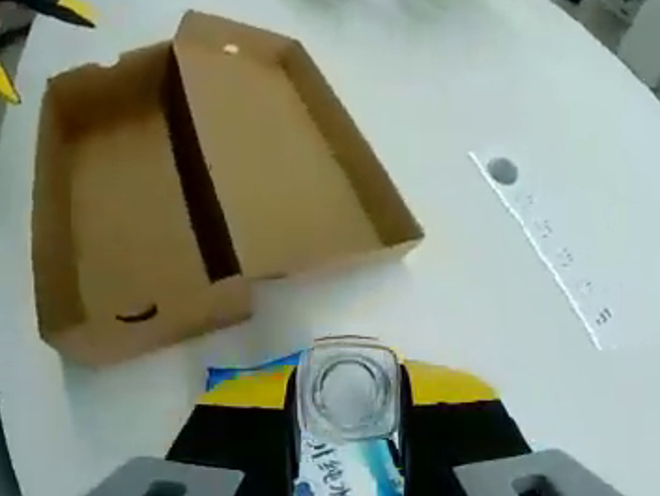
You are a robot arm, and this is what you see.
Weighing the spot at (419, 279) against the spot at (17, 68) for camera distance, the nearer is the spot at (419, 279).
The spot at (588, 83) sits 571 millimetres from the camera.
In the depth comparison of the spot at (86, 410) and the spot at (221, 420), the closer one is the spot at (221, 420).
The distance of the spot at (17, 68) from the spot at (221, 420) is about 695 millimetres.
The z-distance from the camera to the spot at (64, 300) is 265 millimetres.
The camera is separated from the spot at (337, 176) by 383 millimetres.
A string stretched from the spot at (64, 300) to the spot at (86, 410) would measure 95 millimetres.
